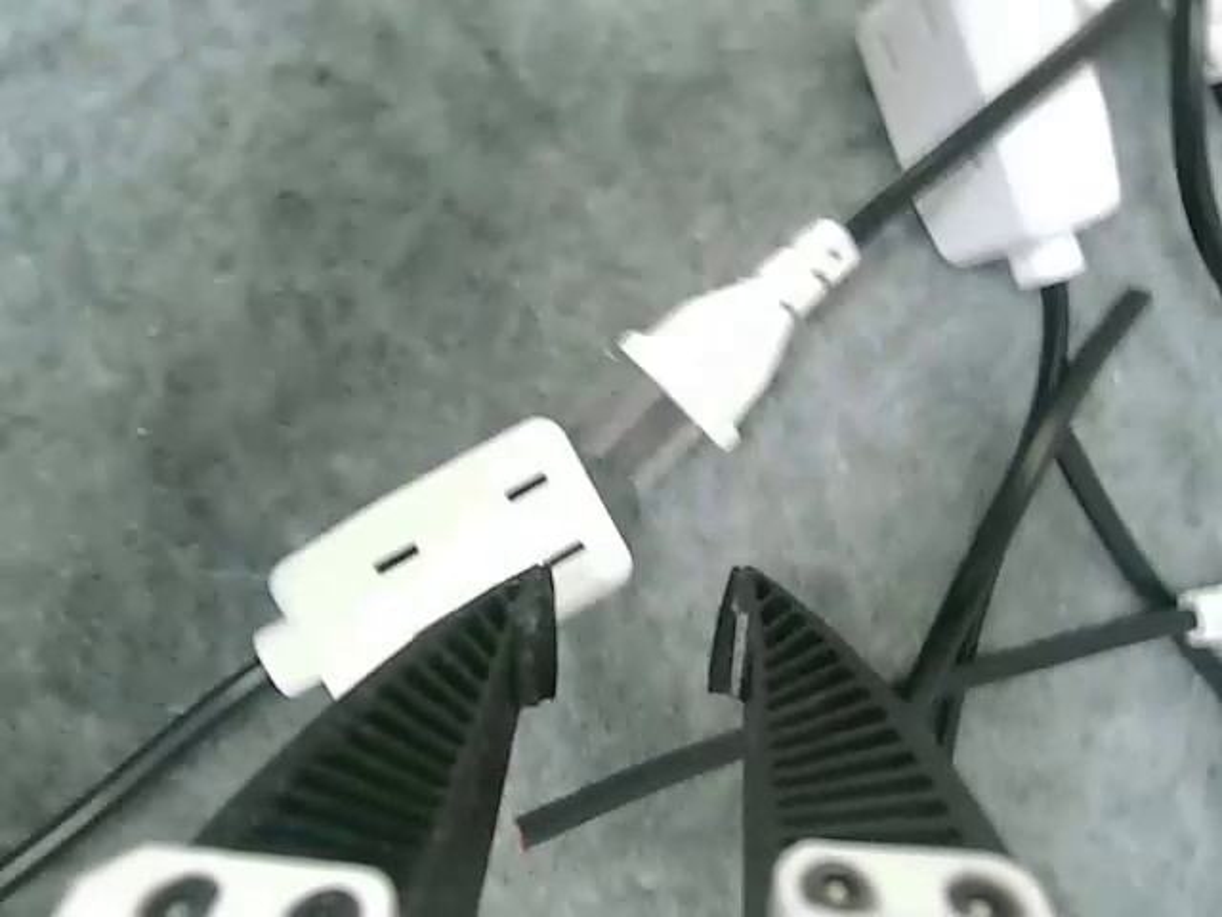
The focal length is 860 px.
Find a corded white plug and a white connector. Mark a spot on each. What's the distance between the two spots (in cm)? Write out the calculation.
Corded white plug: pixel (1041, 182), depth ≈ 13.8 cm
White connector: pixel (506, 507), depth ≈ 13.1 cm
Offset in the image plane ≈ 9.9 cm
Depth offset = 13.8 - 13.1 = 0.7 cm
Total distance = √(offset in the image plane² + depth offset²) = √(9.9² + 0.7²) = 9.9 cm
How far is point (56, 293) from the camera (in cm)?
13.8
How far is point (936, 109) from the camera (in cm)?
14.6
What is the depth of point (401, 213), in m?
0.147
